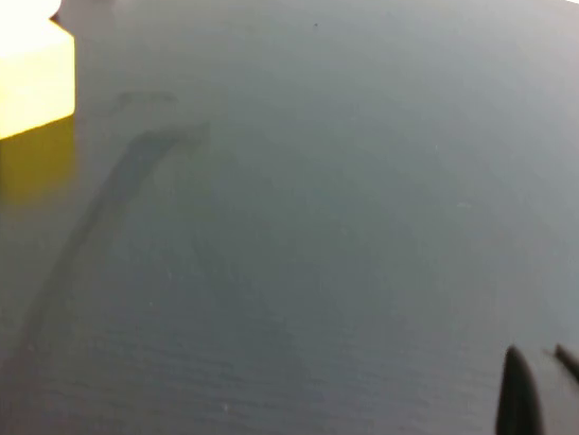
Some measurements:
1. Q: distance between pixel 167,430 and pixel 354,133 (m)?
0.148 m
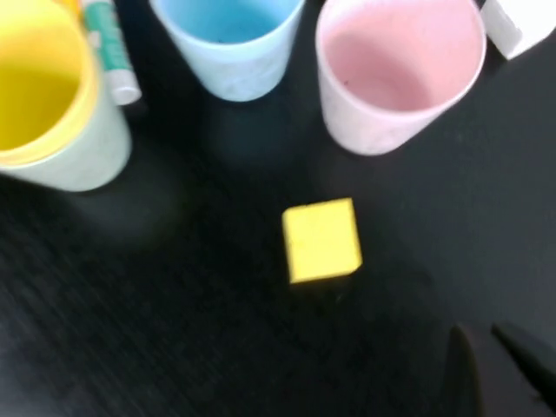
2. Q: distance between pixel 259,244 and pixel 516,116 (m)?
0.170 m
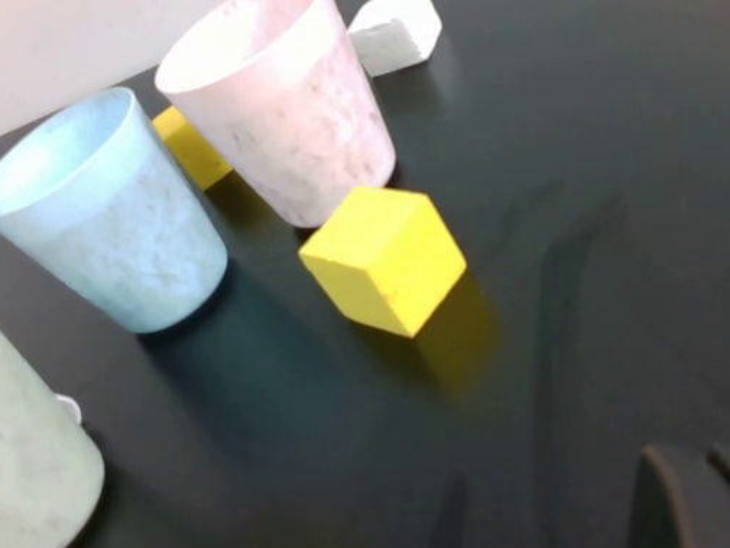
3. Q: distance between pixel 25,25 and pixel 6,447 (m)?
0.407 m
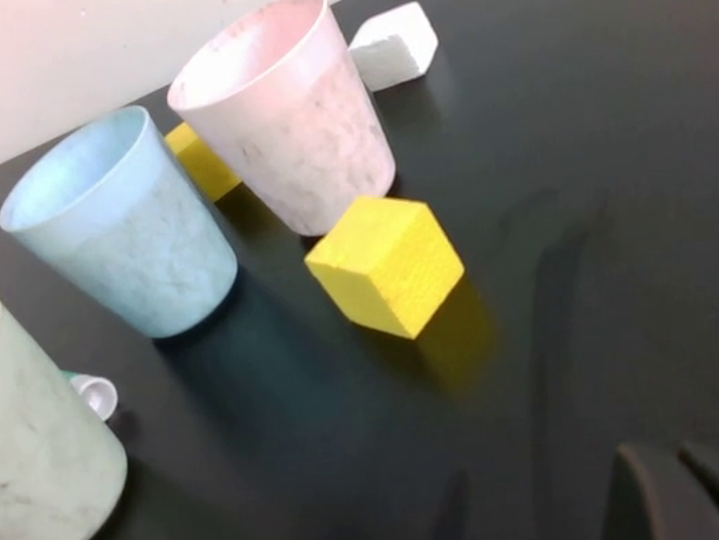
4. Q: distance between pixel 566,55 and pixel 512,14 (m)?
0.053 m
